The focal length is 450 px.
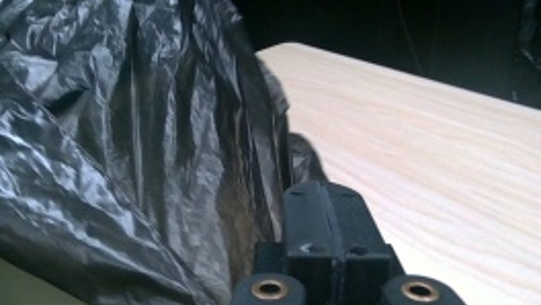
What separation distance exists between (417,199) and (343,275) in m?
0.33

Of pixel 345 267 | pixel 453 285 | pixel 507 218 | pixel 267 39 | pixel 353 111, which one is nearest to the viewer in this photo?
pixel 345 267

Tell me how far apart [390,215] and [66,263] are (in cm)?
28.8

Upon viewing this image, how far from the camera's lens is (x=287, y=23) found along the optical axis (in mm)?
1523

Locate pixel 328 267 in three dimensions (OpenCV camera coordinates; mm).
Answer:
(10, 21, 78)

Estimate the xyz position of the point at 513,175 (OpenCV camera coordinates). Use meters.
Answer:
(0.216, 0.020, 0.393)

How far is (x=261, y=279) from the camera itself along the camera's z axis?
0.07 meters

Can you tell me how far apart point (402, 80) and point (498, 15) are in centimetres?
111.3

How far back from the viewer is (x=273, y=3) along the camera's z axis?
1.47 metres

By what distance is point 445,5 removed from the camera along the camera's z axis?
155.6cm

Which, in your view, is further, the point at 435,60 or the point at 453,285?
the point at 435,60

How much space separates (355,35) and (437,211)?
144.3cm

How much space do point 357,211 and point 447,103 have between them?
0.47 metres

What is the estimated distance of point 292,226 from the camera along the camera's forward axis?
0.09 metres

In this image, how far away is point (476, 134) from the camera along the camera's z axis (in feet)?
1.51

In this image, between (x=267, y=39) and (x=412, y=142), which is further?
(x=267, y=39)

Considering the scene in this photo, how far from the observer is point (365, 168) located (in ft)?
1.41

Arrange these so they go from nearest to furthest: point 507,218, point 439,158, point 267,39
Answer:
point 507,218 → point 439,158 → point 267,39

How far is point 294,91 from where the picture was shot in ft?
2.01

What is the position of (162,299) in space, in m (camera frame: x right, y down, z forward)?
(-0.033, 0.046, 0.134)

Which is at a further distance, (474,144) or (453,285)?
(474,144)

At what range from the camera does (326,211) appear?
0.324ft

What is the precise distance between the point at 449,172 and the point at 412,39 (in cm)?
139.2
